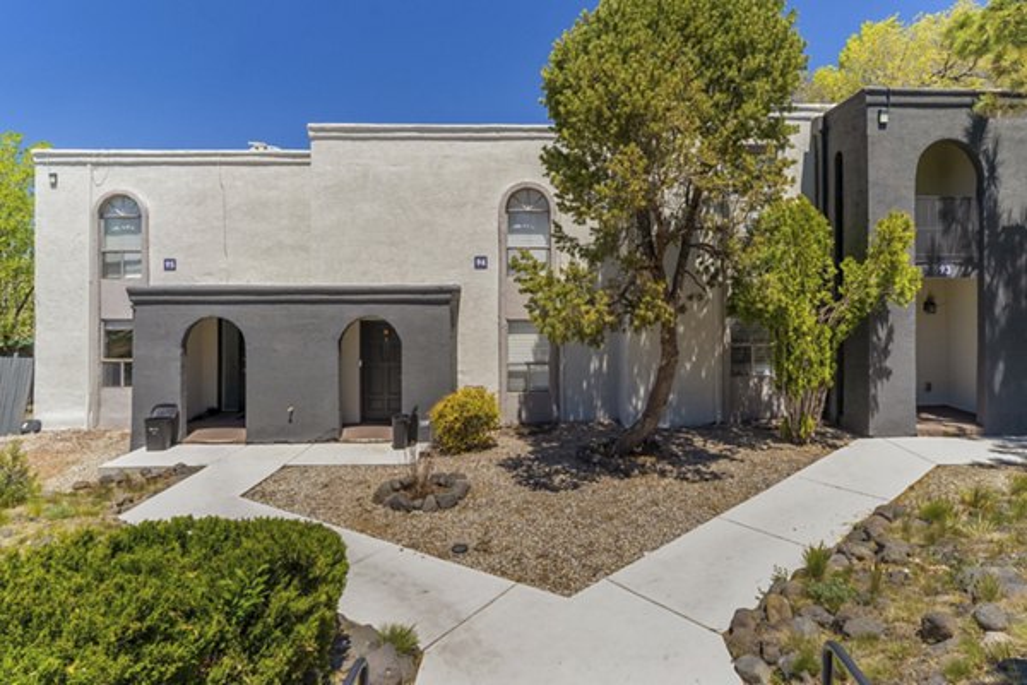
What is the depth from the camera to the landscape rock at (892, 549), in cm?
501.2
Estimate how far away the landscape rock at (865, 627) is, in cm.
383.6
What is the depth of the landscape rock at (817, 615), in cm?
409.8
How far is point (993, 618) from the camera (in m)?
3.77
